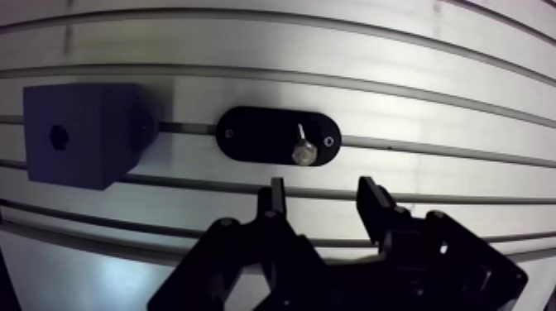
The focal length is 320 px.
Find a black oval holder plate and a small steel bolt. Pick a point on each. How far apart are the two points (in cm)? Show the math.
Black oval holder plate: at (277, 136), depth ≈ 25.6 cm
Small steel bolt: at (304, 150), depth ≈ 21.7 cm
Difference in the image plane ≈ 2.1 cm
Depth difference = 25.6 - 21.7 = 3.9 cm
Straight-line distance = √(difference in the image plane² + depth difference²) = √(2.1² + 3.9²) = 4.4 cm
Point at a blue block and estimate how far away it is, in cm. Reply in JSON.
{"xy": [78, 132], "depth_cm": 19.4}
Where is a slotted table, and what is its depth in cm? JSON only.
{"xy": [429, 99], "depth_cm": 26.8}
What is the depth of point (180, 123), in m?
0.27
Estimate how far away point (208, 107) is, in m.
0.26
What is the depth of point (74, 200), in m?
0.28
